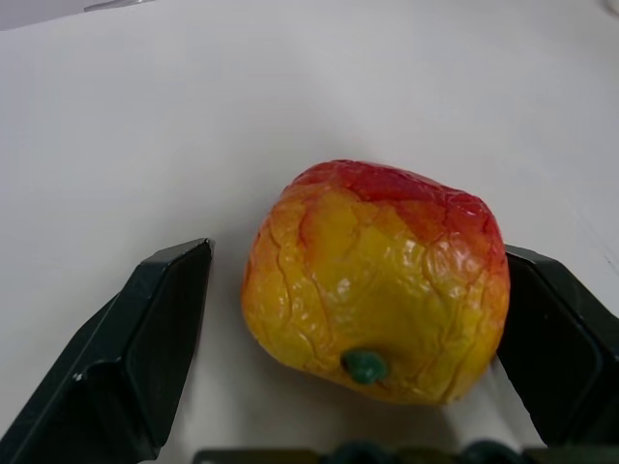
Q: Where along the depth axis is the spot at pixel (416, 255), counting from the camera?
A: 0.065 metres
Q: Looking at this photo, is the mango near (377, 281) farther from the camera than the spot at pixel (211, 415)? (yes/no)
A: no
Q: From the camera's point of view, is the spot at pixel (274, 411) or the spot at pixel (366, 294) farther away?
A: the spot at pixel (274, 411)
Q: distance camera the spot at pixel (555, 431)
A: 0.068 metres
